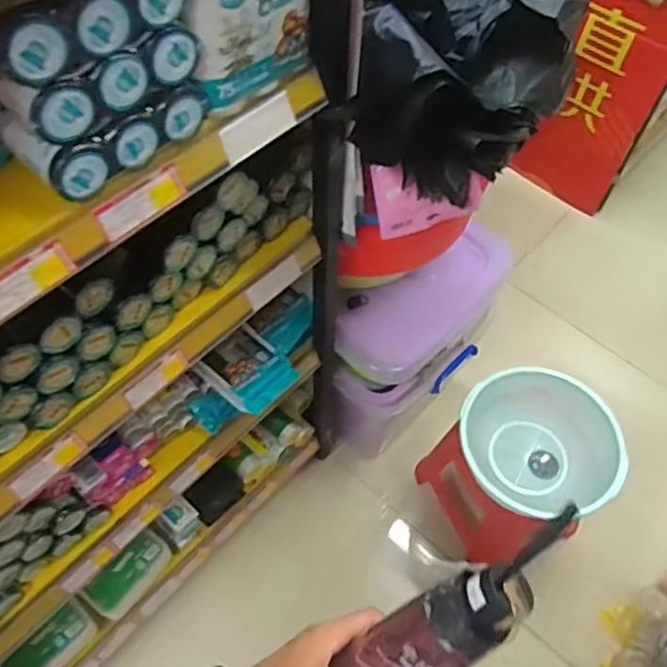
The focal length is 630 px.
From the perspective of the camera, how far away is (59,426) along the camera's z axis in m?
0.74

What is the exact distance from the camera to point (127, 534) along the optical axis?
1017mm

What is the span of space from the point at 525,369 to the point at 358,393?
1.202ft

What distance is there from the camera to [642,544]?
149.8 centimetres

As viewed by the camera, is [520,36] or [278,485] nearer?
[520,36]

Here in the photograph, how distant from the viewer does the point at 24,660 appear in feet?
3.72

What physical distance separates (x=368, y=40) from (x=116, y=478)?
0.72 meters

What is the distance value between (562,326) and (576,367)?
5.09 inches

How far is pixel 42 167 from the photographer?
1.787 feet

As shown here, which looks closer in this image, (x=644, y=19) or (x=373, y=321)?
(x=373, y=321)

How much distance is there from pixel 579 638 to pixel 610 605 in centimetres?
10.2

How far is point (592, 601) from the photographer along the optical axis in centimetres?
143.3

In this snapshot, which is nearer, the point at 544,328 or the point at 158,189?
the point at 158,189

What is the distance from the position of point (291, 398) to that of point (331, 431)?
18.1 centimetres

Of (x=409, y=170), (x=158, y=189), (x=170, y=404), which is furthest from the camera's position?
(x=170, y=404)

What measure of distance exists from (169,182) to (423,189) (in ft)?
1.05

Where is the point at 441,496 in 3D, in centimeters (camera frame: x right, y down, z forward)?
(27.9, 42.1, 162.4)

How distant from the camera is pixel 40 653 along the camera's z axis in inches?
45.16

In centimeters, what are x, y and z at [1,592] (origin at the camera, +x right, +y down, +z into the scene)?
(-47.5, 37.0, 89.6)

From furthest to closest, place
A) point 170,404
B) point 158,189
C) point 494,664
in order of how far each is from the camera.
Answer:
point 494,664 → point 170,404 → point 158,189

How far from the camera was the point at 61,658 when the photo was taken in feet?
3.87

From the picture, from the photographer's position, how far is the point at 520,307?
1919 millimetres

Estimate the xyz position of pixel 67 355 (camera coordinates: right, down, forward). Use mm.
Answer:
(-295, 25, 696)
